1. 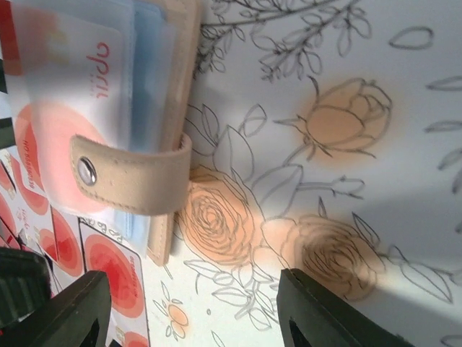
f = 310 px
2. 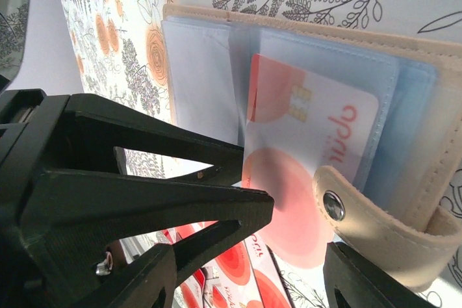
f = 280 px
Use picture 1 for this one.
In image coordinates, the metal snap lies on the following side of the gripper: left.
